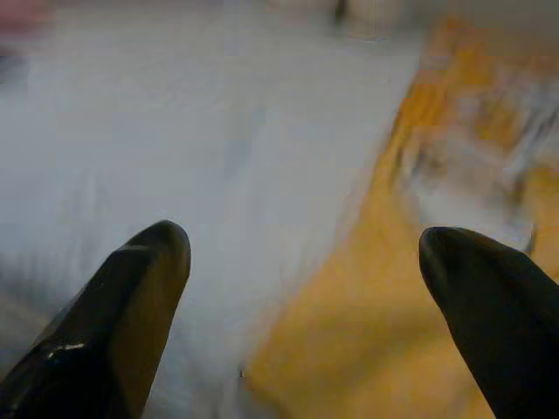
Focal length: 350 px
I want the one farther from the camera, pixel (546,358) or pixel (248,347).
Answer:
pixel (248,347)
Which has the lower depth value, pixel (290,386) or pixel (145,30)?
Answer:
pixel (290,386)
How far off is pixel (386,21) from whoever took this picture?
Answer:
93.3 centimeters
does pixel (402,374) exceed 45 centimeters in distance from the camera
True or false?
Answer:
false
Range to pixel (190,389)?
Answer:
22.5 centimeters
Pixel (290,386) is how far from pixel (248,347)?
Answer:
3.5 centimeters
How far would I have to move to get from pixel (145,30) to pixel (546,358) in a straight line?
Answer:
93.2 centimeters
